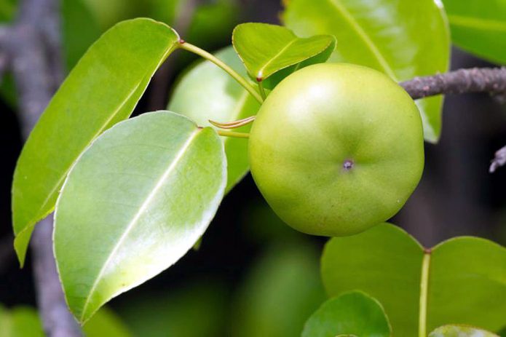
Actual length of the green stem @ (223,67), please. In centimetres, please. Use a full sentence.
The estimate for the length of the green stem @ (223,67) is 2.1 centimeters.
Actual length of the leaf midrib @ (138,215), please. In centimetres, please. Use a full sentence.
The estimate for the length of the leaf midrib @ (138,215) is 4.2 centimeters.
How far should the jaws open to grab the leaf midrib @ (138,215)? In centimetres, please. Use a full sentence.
The leaf midrib @ (138,215) measures 0.1 centimeters across.
